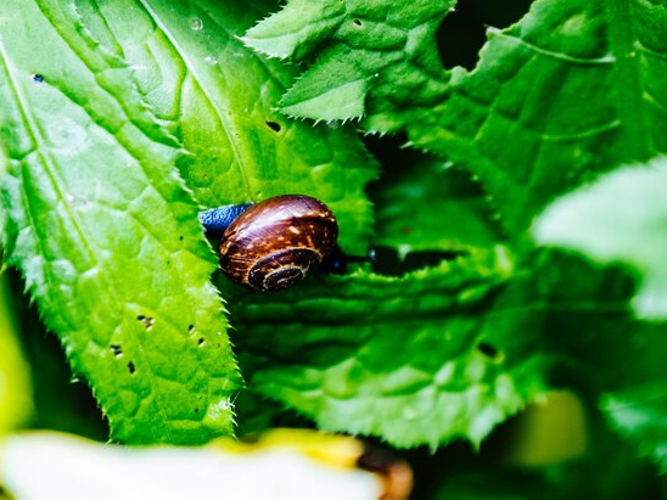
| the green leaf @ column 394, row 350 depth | 20.6 cm. |
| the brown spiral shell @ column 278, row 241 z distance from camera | 19.8 cm. |
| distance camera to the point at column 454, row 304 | 20.8 cm. |
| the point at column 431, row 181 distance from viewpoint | 21.6 cm. |
